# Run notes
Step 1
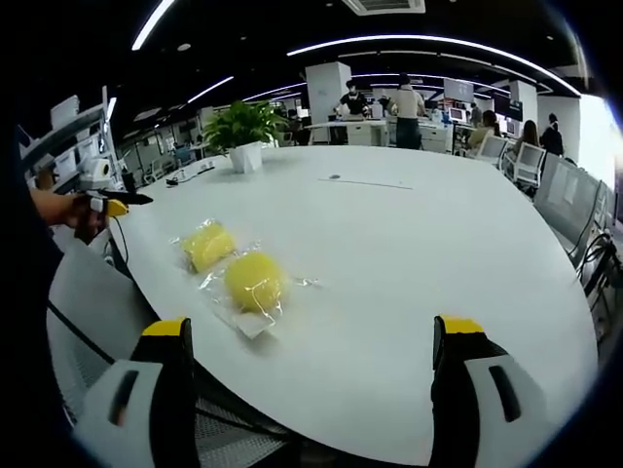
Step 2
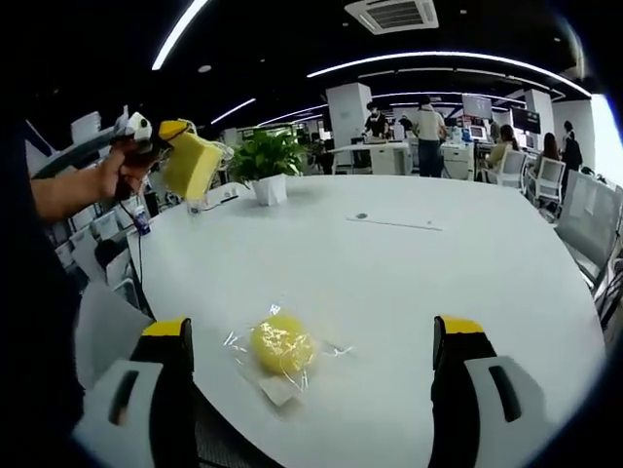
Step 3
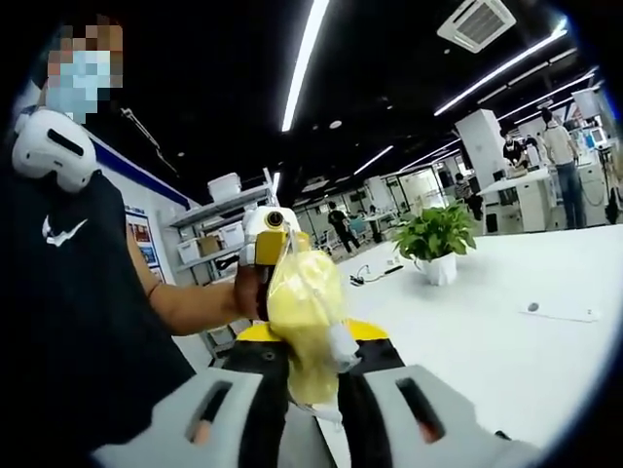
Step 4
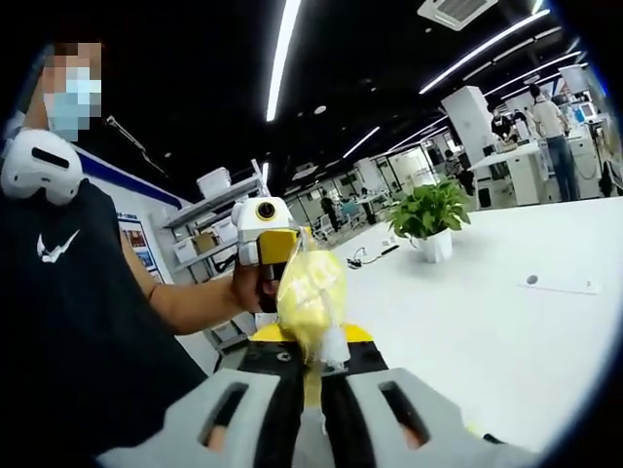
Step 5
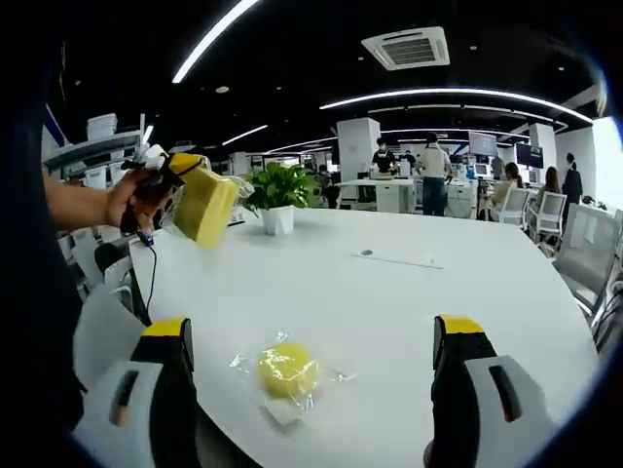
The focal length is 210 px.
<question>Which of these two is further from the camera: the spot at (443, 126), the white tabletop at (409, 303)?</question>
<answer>The spot at (443, 126)</answer>
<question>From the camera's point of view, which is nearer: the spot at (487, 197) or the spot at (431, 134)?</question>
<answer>The spot at (431, 134)</answer>
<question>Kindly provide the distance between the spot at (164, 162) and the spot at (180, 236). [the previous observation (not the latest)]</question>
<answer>Around 1.242 m</answer>
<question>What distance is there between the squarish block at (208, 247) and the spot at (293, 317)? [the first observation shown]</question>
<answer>Around 0.203 m</answer>
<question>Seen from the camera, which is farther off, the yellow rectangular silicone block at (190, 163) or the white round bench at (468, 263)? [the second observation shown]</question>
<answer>The white round bench</answer>
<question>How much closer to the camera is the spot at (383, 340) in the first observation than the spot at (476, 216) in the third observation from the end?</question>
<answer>3.266 m</answer>
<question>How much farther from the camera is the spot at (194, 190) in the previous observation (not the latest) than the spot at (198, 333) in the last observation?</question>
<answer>3.737 m</answer>
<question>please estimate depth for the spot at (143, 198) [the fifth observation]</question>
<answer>Around 0.253 m</answer>
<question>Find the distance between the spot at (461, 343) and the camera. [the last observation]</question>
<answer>Around 0.062 m</answer>
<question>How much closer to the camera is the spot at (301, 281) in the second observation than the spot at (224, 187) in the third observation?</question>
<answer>1.979 m</answer>
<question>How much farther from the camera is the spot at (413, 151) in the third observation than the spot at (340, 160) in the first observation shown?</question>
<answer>4.490 m</answer>
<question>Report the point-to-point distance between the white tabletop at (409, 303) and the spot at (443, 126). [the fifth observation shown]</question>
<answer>Around 6.928 m</answer>
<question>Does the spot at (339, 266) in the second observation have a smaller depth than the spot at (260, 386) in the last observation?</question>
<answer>No</answer>
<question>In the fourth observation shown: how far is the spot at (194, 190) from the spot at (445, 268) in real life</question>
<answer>Around 4.785 m</answer>
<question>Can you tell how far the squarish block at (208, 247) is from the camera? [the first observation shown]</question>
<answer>Around 0.331 m</answer>
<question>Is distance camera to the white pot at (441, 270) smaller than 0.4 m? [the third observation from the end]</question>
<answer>No</answer>
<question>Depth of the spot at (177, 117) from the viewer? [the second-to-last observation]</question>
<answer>Around 1.841 m</answer>
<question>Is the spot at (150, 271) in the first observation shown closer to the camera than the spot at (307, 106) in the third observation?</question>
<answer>Yes</answer>
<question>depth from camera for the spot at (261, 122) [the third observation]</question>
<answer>Around 2.687 m</answer>
